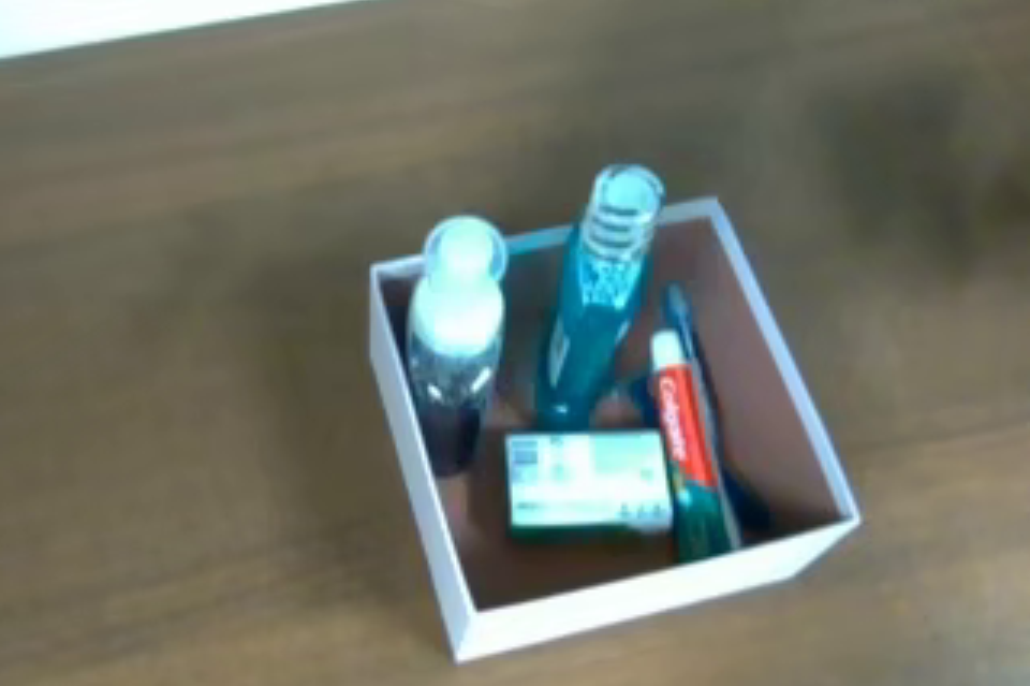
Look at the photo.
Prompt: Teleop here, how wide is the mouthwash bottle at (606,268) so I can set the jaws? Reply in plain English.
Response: In reality, the mouthwash bottle at (606,268) is 0.038 m wide.

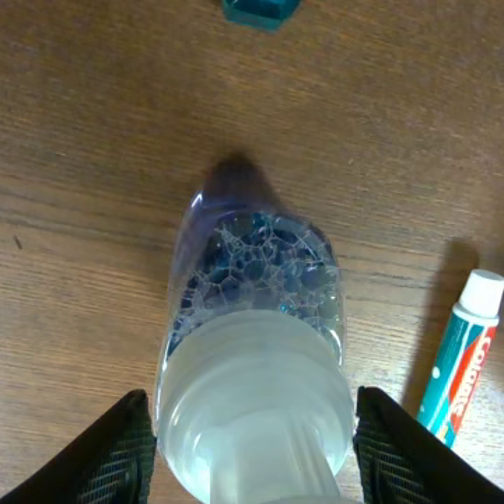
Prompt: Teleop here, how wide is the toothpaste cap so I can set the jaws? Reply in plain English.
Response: In reality, the toothpaste cap is 0.017 m wide.

